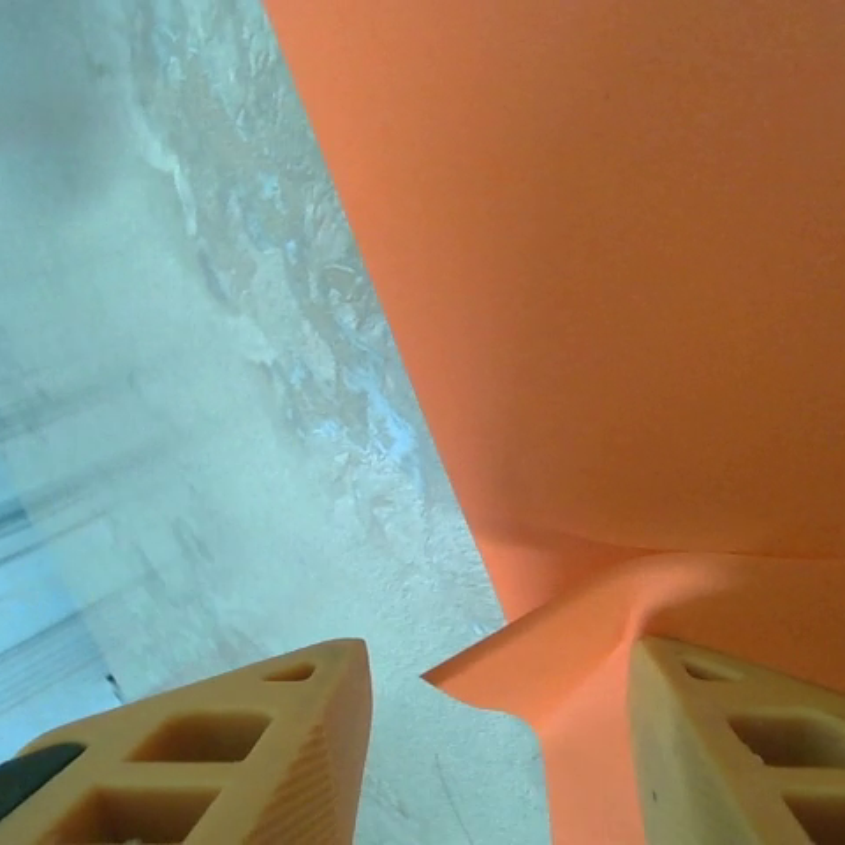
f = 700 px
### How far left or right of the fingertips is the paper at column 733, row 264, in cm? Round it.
2 cm to the right, roughly.

